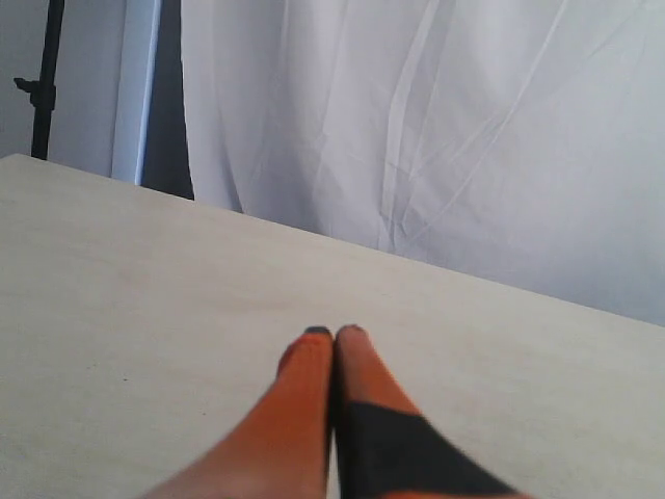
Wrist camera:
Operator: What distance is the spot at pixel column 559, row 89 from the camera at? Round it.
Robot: I'd say 76 cm.
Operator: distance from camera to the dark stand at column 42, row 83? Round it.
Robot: It's about 92 cm away.
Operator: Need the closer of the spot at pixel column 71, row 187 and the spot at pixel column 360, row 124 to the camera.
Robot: The spot at pixel column 71, row 187 is nearer.
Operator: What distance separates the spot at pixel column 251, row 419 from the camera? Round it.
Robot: Around 8 cm.
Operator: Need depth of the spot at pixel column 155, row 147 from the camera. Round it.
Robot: 109 cm from the camera.
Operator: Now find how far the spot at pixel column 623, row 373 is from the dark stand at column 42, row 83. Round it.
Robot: About 100 cm.
